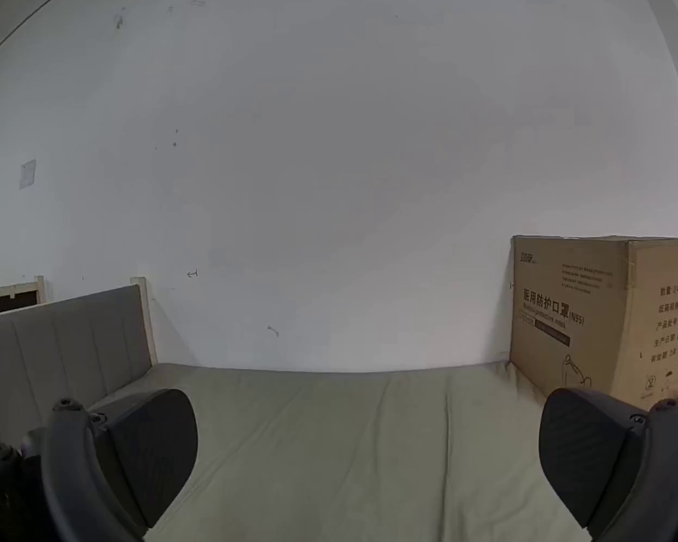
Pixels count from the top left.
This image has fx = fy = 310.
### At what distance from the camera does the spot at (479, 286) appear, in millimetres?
1074

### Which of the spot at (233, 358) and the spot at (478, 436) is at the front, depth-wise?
spot at (478, 436)

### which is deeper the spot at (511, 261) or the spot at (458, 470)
spot at (511, 261)

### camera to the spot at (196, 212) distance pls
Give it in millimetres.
1144

